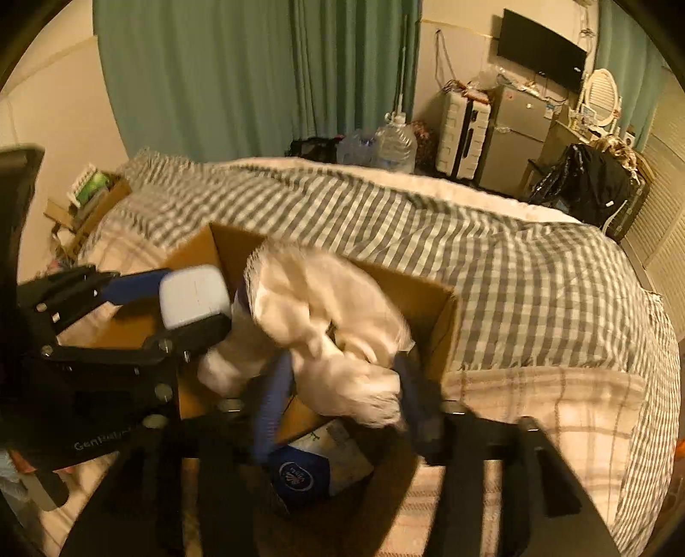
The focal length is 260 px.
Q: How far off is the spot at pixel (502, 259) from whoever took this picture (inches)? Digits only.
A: 10.0
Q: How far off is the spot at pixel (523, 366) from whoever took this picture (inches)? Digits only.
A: 7.2
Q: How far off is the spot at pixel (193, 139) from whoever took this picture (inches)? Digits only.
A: 35.3
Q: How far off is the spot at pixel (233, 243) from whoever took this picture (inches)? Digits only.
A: 8.5
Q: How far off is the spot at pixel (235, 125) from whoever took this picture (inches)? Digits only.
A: 45.3
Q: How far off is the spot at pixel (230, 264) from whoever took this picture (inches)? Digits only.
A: 9.4
